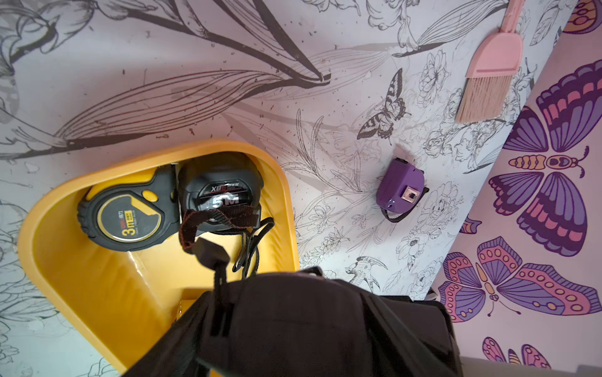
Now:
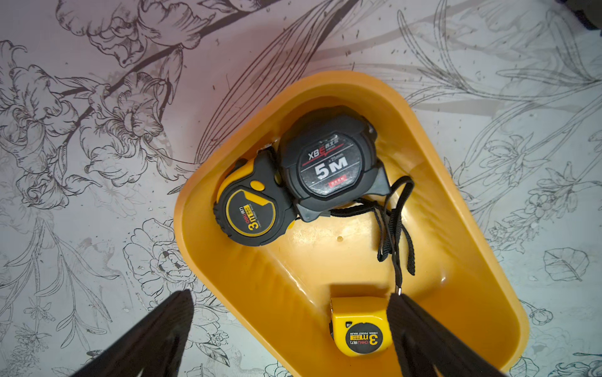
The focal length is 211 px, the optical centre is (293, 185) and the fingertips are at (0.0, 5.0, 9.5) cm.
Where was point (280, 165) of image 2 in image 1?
[183, 186]
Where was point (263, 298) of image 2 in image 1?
[109, 304]
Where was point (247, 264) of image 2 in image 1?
[100, 267]
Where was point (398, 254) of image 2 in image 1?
[248, 267]
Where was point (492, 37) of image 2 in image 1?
[334, 151]
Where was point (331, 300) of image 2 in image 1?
[181, 302]
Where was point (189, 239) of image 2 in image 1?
[37, 238]
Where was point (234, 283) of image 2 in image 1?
[81, 289]
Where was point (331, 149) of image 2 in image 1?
[231, 189]
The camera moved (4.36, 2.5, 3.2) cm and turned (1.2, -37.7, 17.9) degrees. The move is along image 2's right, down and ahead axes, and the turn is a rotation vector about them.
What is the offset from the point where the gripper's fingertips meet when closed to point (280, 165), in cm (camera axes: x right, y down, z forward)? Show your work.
Match in image 1: (183, 186)
Lens distortion: small
Without the rotation = (183, 186) rotated by (-1.2, 37.7, -17.9) degrees = (334, 200)
Shift in x = 334 - 280 = 54 px
Pixels from centre = 334 - 293 = 41 px
Depth = (focal length × move right - pixels from centre × move ahead) / shift = (211 × 4.36 - 41 × 3.2) / 54 = (919.96 - 131.2) / 54 = 788.76 / 54 = 14.6 cm
Right of the camera = (x - centre x) × depth / focal length = (280 - 293) × 14.6 / 211 = -0.9 cm
Down from the camera = (y - centre y) × depth / focal length = (165 - 185) × 14.6 / 211 = -1.4 cm
Offset = (right, down, depth) - fingertips = (-0.9, -1.4, 14.6) - (0.0, 5.0, 9.5) = (-0.9, -6.4, 5.1) cm
Between the fingers? no
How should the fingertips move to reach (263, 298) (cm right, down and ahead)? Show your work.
Match in image 1: (109, 304)
Lens distortion: small
Without the rotation = (109, 304) rotated by (-1.2, 37.7, -17.9) degrees = (312, 306)
Shift in x = 312 - 263 = 49 px
Pixels from centre = 312 - 293 = 19 px
Depth = (focal length × move right - pixels from centre × move ahead) / shift = (211 × 4.36 - 19 × 3.2) / 49 = (919.96 - 60.8) / 49 = 859.16 / 49 = 17.5 cm
Right of the camera ≈ -2.5 cm
Down from the camera ≈ 8.8 cm
Offset = (right, down, depth) - fingertips = (-2.5, 8.8, 17.5) - (0.0, 5.0, 9.5) = (-2.5, 3.8, 8.0) cm
Between the fingers? no
